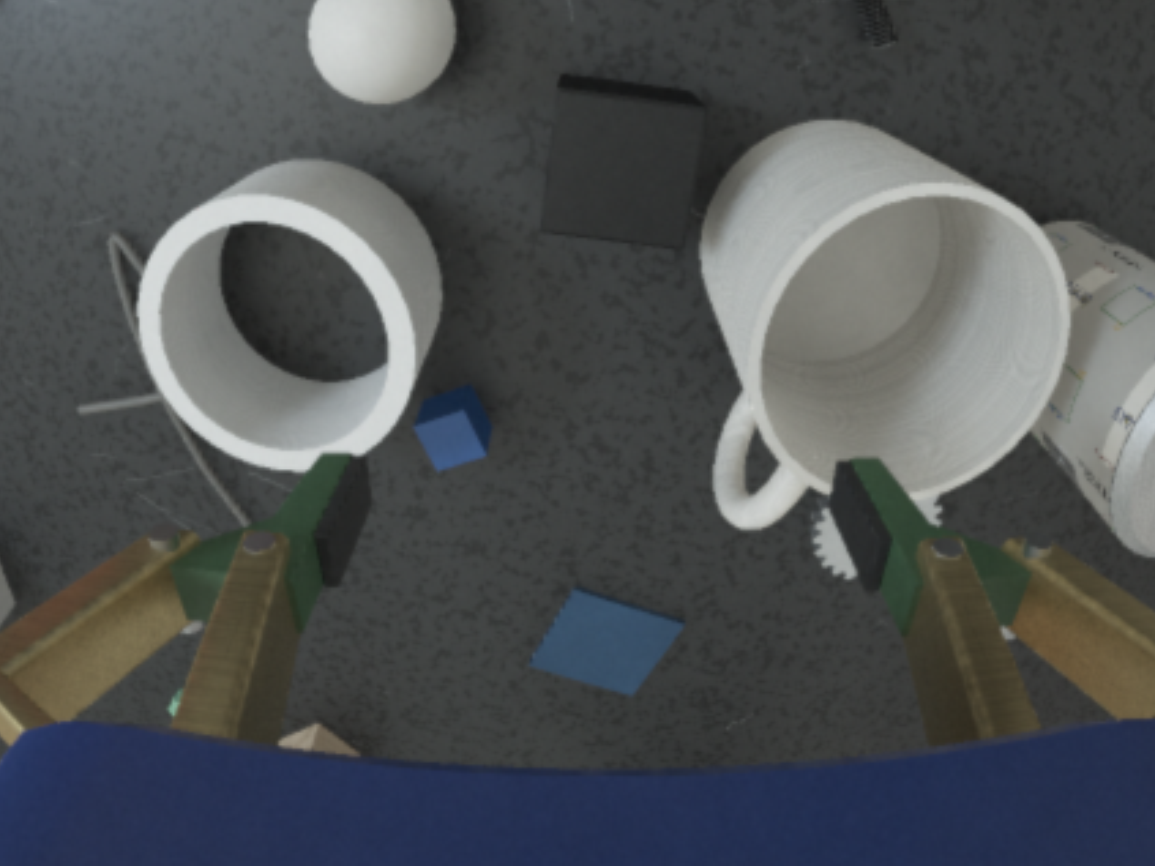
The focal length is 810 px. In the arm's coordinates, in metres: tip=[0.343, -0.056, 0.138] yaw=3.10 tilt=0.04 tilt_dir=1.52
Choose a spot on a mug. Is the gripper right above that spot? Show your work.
Mug: pixel (875, 315)
Where the gripper would land: (594, 227)
Error right in the image: about 0.099 m
Error up in the image: about -0.027 m
Image right, in the arm's axes = (cos(yaw), sin(yaw)) = (cos(3.10), sin(3.10)) = (-0.999, 0.042)
Image up, in the arm's axes = (-sin(yaw), cos(yaw)) = (-0.042, -0.999)
Move = error right * image right + error up * image up = 0.099 * (-0.999, 0.042) + (-0.027) * (-0.042, -0.999) = (-0.098, 0.031) m
New position = tip + move = (0.343, -0.056) + (-0.098, 0.031) = (0.245, -0.025) m
Length of the move = sqrt((-0.098)^2 + 0.031^2) = 0.103 m
Lined up (within 0.02 m)? 0.103 >= 0.02, so no
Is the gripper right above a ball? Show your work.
Ball: pixel (383, 31)
Where the gripper would land: (594, 227)
Error right in the image: about -0.058 m
Error up in the image: about 0.068 m
Image right, in the arm's axes = (cos(yaw), sin(yaw)) = (cos(3.10), sin(3.10)) = (-0.999, 0.042)
Image up, in the arm's axes = (-sin(yaw), cos(yaw)) = (-0.042, -0.999)
Move = error right * image right + error up * image up = -0.058 * (-0.999, 0.042) + 0.068 * (-0.042, -0.999) = (0.055, -0.070) m
New position = tip + move = (0.343, -0.056) + (0.055, -0.070) = (0.398, -0.126) m
Length of the move = sqrt(0.055^2 + (-0.070)^2) = 0.089 m
Lined up (within 0.02 m)? 0.089 >= 0.02, so no
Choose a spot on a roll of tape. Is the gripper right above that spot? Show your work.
Roll of tape: pixel (241, 378)
Where the gripper would land: (594, 227)
Error right in the image: about -0.124 m
Error up in the image: about -0.049 m
Image right, in the arm's axes = (cos(yaw), sin(yaw)) = (cos(3.10), sin(3.10)) = (-0.999, 0.042)
Image up, in the arm's axes = (-sin(yaw), cos(yaw)) = (-0.042, -0.999)
Move = error right * image right + error up * image up = -0.124 * (-0.999, 0.042) + (-0.049) * (-0.042, -0.999) = (0.126, 0.044) m
New position = tip + move = (0.343, -0.056) + (0.126, 0.044) = (0.469, -0.012) m
Length of the move = sqrt(0.126^2 + 0.044^2) = 0.133 m
Lined up (within 0.02 m)? 0.133 >= 0.02, so no
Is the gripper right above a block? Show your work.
Block: pixel (454, 427)
Where the gripper would land: (594, 227)
Error right in the image: about -0.047 m
Error up in the image: about -0.065 m
Image right, in the arm's axes = (cos(yaw), sin(yaw)) = (cos(3.10), sin(3.10)) = (-0.999, 0.042)
Image up, in the arm's axes = (-sin(yaw), cos(yaw)) = (-0.042, -0.999)
Move = error right * image right + error up * image up = -0.047 * (-0.999, 0.042) + (-0.065) * (-0.042, -0.999) = (0.050, 0.063) m
New position = tip + move = (0.343, -0.056) + (0.050, 0.063) = (0.393, 0.007) m
Length of the move = sqrt(0.050^2 + 0.063^2) = 0.080 m
Lined up (within 0.02 m)? 0.080 >= 0.02, so no
